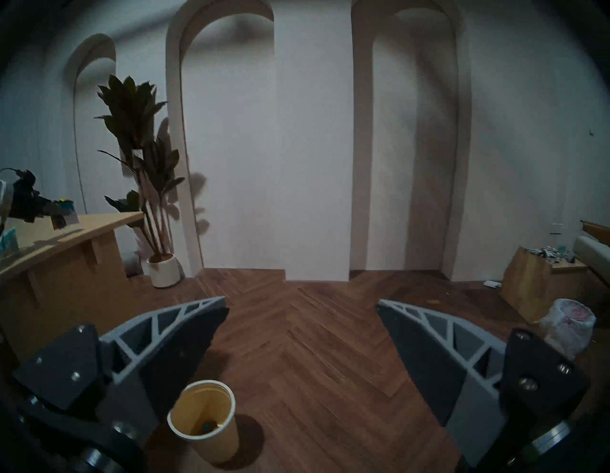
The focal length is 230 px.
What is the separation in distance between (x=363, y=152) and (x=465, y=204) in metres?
0.804

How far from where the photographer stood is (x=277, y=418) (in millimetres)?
783

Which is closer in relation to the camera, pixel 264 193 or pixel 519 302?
pixel 519 302

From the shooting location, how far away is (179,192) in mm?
1721

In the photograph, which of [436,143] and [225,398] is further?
[436,143]

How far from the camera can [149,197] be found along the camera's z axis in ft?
5.261

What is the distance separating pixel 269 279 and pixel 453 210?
1516mm

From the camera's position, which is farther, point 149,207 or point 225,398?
point 149,207

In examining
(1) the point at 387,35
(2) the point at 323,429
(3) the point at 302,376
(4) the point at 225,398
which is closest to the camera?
(4) the point at 225,398

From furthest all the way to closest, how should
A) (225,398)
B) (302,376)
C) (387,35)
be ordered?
(387,35), (302,376), (225,398)

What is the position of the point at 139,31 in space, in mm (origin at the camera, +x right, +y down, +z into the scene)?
(-1225, -1550, 1320)

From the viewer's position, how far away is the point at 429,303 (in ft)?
4.709

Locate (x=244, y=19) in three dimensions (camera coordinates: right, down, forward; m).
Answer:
(-0.417, -1.593, 1.429)

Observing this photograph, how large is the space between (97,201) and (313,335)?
2349 millimetres

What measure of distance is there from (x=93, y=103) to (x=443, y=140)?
2.999m

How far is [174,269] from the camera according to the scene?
176.3 cm

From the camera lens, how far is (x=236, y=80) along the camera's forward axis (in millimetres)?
1579

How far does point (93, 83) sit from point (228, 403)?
2.745m

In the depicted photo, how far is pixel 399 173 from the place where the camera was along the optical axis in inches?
66.05

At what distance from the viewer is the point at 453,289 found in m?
1.573

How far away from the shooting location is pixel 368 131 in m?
1.615

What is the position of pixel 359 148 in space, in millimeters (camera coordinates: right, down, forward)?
(420, -644, 1657)

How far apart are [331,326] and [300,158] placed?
42.15 inches
